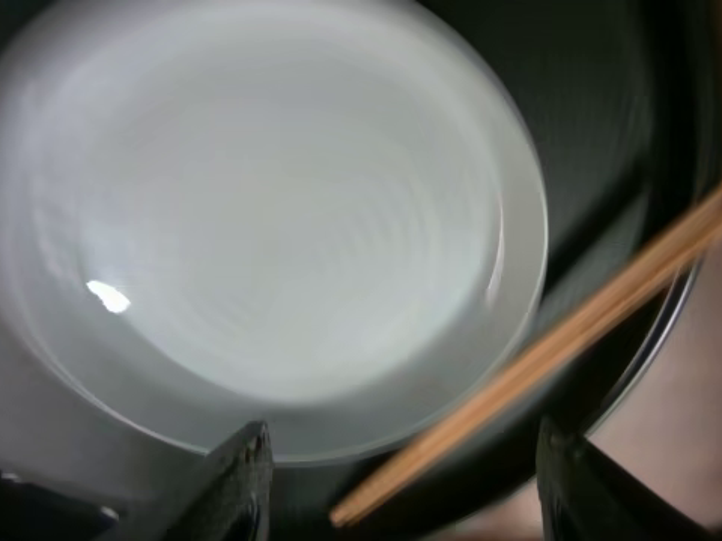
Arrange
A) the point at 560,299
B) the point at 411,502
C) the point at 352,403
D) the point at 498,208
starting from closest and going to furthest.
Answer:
the point at 498,208, the point at 560,299, the point at 352,403, the point at 411,502

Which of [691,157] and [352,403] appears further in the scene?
[352,403]

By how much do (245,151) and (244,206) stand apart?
0.067ft

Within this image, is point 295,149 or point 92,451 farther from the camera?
point 92,451

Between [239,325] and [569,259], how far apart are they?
0.457ft

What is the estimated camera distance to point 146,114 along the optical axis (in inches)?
6.47

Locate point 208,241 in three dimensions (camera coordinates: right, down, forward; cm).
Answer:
(-5.6, -1.1, 18.7)

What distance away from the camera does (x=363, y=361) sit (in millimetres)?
218

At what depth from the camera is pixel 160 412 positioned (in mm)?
226

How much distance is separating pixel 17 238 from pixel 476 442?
0.216 meters

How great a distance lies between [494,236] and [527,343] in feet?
0.194

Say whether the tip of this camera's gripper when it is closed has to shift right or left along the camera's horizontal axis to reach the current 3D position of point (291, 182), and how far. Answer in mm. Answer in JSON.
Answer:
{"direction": "left", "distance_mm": 33}

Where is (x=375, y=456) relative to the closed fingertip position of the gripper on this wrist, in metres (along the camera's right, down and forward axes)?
(-0.001, 0.061, 0.154)

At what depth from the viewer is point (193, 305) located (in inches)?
7.88

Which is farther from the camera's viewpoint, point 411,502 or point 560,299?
point 411,502

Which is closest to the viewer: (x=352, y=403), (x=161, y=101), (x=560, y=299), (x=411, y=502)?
(x=161, y=101)

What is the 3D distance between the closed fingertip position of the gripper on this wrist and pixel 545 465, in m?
0.027

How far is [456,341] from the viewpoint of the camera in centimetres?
21.5

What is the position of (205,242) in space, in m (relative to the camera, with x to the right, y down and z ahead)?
(-0.057, -0.010, 0.187)

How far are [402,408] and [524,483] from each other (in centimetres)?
8.1

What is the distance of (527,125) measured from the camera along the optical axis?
170 mm

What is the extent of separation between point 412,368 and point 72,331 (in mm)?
140

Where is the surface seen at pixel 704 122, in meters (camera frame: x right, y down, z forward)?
(0.130, -0.056, 0.171)

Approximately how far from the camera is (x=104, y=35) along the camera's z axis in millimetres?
153

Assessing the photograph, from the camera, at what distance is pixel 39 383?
8.50 inches

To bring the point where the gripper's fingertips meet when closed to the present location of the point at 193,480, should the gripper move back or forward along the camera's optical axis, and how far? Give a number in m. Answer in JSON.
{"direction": "back", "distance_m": 0.024}

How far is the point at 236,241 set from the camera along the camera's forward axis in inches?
7.38
